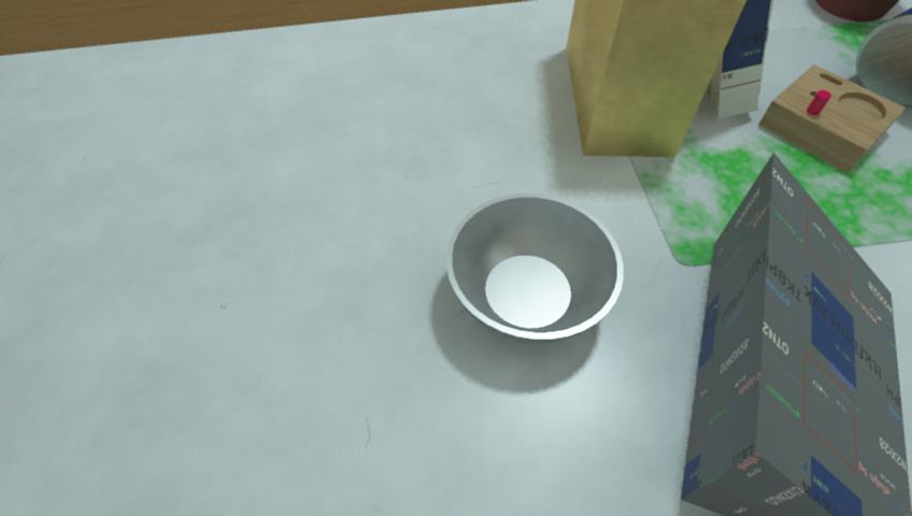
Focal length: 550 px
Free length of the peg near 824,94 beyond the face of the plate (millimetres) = 15
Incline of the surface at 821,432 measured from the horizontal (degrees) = 38
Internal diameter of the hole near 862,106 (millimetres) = 31
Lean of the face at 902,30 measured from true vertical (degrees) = 0
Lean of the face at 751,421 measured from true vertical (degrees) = 0
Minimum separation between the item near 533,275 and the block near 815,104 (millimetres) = 185
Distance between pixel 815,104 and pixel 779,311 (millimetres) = 217
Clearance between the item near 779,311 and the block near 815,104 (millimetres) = 95
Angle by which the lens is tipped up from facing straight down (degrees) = 35
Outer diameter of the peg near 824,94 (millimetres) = 9
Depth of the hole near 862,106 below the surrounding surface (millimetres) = 5
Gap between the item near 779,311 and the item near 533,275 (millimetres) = 52
